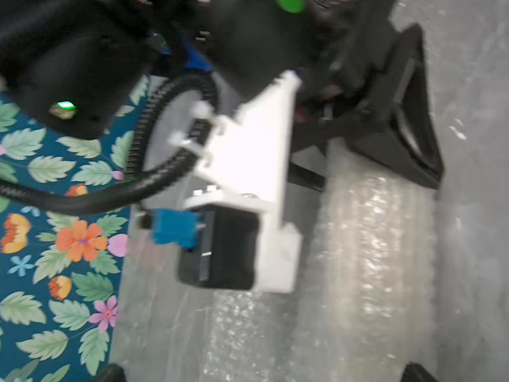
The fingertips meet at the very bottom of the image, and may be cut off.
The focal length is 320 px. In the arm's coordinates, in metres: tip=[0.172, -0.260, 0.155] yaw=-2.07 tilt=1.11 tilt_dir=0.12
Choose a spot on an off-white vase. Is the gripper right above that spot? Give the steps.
Off-white vase: pixel (370, 266)
Going straight down, the gripper lands at: (457, 351)
Offset right in the picture ≈ -0.022 m
Offset up in the picture ≈ 0.043 m
Picture right, in the arm's axes = (cos(yaw), sin(yaw)) = (cos(-2.07), sin(-2.07)) = (-0.479, -0.878)
Picture up, in the arm's axes = (-sin(yaw), cos(yaw)) = (0.878, -0.479)
Move = offset right · picture right + offset up · picture up = -0.022 · (-0.479, -0.878) + 0.043 · (0.878, -0.479) = (0.048, -0.001) m
Goal = tip + move = (0.172, -0.260) + (0.048, -0.001) = (0.220, -0.261) m
Length of the move = √(0.048² + (-0.001)²) = 0.048 m
Lined up (within 0.02 m)? 0.048 ≥ 0.02, so no
